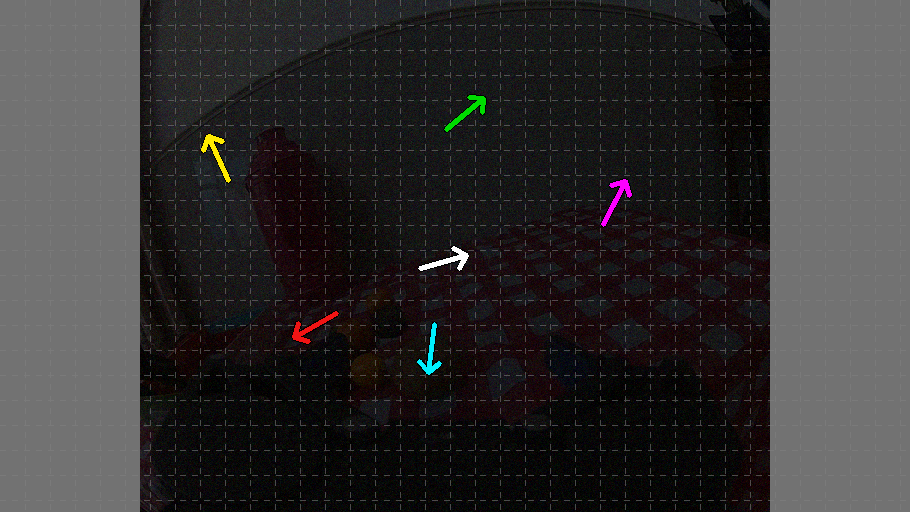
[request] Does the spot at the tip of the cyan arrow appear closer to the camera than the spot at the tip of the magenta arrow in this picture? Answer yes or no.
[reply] Yes.
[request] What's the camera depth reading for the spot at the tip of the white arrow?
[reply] ~51.4cm.
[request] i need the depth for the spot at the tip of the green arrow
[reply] ~60.9cm.
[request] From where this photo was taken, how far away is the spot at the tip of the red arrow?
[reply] ~40.8cm.
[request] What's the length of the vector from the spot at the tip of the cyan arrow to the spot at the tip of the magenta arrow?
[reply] ~71.6cm.
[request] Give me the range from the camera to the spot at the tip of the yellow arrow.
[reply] ~55.2cm.
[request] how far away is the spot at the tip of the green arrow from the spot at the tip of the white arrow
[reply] ~36.8cm.
